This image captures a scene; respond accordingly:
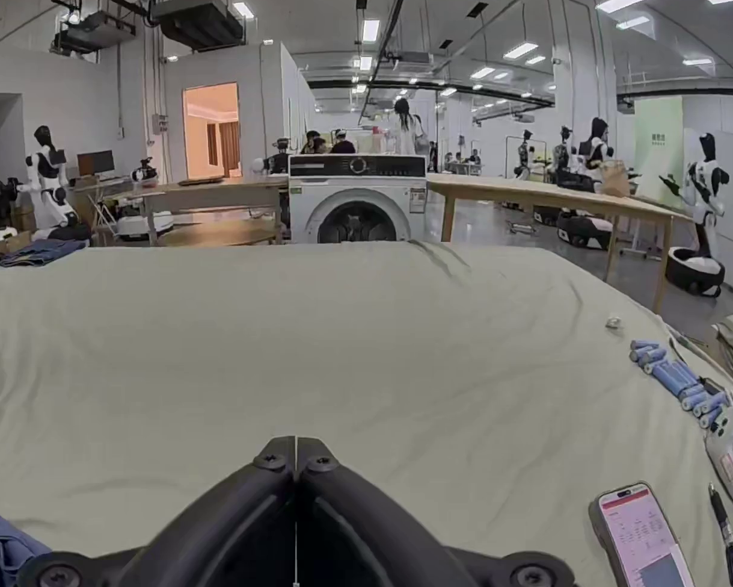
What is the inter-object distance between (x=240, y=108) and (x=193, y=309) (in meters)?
6.161

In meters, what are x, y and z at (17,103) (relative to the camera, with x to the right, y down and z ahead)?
(-4.572, -2.700, 2.404)

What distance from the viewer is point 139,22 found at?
148.40 inches

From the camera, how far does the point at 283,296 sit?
62.6cm

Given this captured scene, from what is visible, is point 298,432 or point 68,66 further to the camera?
point 68,66

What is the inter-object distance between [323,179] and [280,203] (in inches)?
13.99

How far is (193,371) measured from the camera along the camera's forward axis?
1.270 feet

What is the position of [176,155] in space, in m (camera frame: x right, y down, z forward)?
(-3.494, -2.658, 5.418)

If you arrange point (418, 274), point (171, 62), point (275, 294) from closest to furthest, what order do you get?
point (275, 294), point (418, 274), point (171, 62)

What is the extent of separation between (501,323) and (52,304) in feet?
2.913

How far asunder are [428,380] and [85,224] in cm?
409.1

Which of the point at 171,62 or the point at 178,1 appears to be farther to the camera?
the point at 171,62

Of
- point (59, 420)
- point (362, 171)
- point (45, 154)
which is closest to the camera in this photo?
point (59, 420)

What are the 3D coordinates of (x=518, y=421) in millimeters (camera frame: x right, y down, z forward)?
(173, 138, 345)

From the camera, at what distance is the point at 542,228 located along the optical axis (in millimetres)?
4461

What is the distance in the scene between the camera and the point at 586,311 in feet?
2.033

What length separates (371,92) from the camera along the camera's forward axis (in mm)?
6952

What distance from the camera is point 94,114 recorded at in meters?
3.922

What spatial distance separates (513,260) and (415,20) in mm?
8505

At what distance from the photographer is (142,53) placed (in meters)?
4.064

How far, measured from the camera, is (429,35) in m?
6.752

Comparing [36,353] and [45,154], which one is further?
[45,154]

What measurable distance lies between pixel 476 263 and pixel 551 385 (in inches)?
19.66
